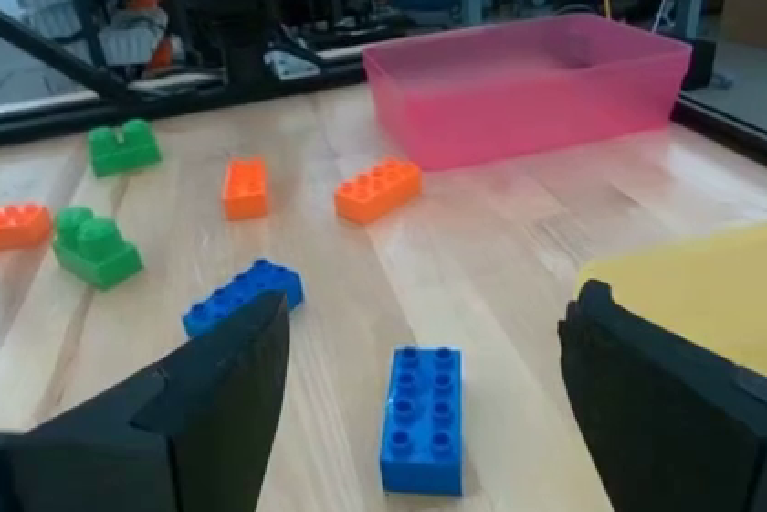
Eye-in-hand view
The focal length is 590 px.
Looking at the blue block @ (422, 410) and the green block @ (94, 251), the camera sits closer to the blue block.
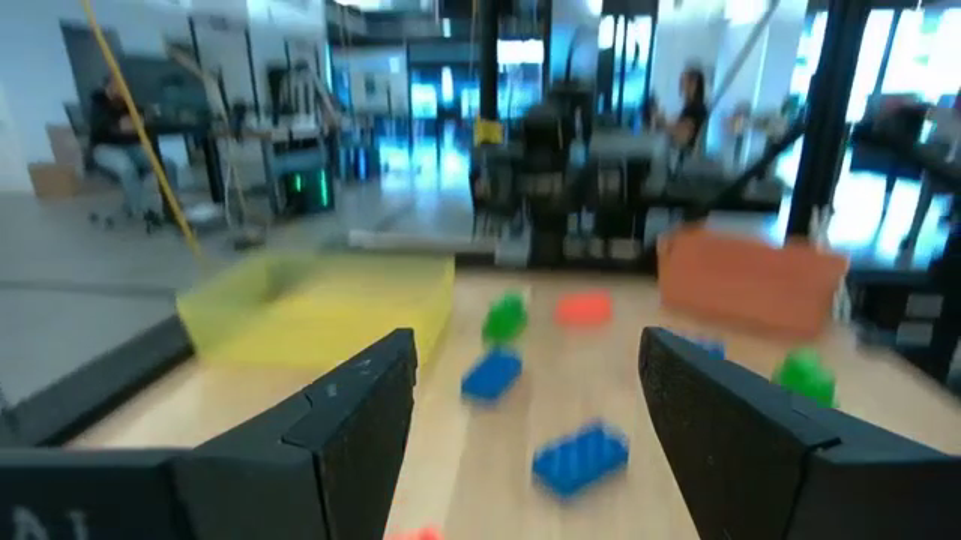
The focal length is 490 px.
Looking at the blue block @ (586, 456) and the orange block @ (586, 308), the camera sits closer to the blue block.
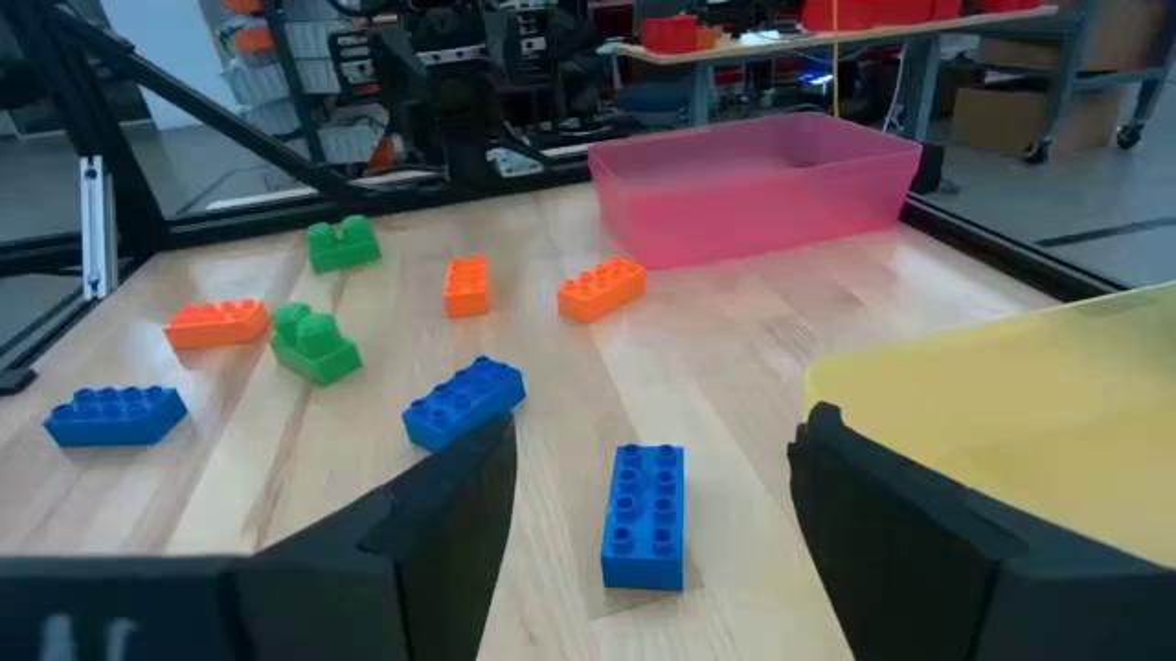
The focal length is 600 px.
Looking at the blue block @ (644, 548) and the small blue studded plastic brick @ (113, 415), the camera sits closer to the blue block.
